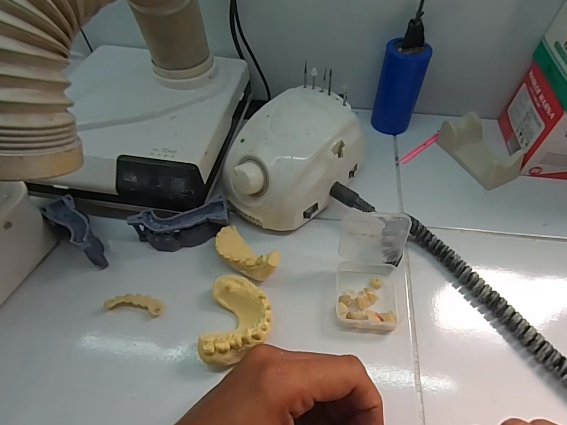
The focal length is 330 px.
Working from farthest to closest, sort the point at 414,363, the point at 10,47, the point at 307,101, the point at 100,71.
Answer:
the point at 100,71
the point at 307,101
the point at 414,363
the point at 10,47

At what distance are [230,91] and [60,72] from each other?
0.200m

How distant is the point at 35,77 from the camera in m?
0.174

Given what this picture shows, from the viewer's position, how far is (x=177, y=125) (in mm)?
338

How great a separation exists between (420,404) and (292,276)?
14.2cm

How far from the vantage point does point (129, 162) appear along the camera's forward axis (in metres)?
0.308

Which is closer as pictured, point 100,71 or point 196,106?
point 196,106

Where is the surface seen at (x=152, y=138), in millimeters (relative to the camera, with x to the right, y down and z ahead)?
(-125, -71, 327)

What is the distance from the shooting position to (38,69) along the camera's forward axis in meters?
0.175

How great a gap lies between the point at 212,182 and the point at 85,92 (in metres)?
0.162

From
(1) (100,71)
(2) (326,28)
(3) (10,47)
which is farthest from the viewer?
(2) (326,28)

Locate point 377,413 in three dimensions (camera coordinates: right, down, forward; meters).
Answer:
(0.058, 0.124, 0.201)

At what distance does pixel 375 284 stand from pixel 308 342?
79mm

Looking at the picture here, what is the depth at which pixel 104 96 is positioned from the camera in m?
0.364

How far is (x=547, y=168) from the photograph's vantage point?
35.1 cm

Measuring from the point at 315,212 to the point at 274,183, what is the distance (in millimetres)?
59

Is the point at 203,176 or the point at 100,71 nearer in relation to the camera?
the point at 203,176

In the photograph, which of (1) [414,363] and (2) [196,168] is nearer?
(1) [414,363]

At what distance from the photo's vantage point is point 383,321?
0.887 feet

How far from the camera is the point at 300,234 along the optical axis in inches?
13.12

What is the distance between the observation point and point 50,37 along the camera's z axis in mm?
178

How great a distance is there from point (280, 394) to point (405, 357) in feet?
0.426

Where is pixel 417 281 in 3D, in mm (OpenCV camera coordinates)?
(124, 64, 301)
